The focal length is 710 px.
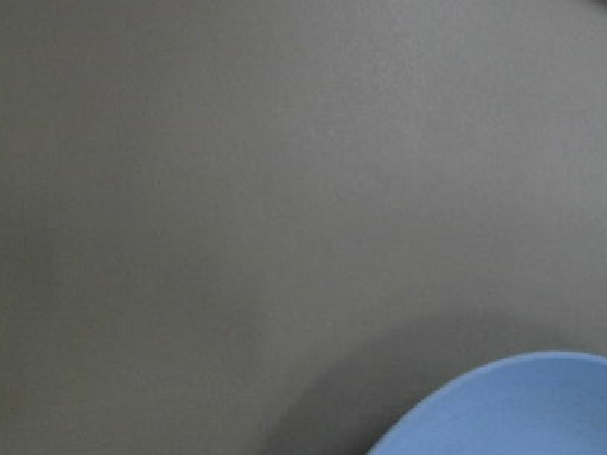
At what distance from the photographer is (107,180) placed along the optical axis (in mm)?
239

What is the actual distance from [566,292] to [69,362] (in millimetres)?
198

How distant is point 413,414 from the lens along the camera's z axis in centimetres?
22.9

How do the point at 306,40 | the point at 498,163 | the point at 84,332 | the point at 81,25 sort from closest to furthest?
the point at 84,332, the point at 81,25, the point at 306,40, the point at 498,163

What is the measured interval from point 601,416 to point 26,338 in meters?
0.210

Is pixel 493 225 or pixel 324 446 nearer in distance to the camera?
pixel 324 446

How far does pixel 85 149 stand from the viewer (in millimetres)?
239

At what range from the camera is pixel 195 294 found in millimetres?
242

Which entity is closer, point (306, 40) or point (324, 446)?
point (324, 446)

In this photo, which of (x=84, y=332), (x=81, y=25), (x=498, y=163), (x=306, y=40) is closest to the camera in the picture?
(x=84, y=332)

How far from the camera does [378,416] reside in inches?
10.08

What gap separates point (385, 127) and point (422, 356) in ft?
0.299

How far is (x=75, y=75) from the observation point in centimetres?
24.3

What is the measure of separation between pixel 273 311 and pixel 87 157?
0.081 m

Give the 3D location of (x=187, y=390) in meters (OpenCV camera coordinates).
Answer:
(-0.037, 0.053, 0.235)

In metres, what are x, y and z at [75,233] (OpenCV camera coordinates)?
(-0.073, 0.002, 0.232)

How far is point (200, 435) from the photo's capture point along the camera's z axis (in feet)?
0.765

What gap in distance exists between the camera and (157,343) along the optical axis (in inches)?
9.22

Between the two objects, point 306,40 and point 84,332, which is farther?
point 306,40

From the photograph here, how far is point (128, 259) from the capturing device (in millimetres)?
236

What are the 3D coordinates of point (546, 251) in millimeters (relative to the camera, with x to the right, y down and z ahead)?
(104, 10, 298)

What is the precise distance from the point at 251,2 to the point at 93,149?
8.6 centimetres
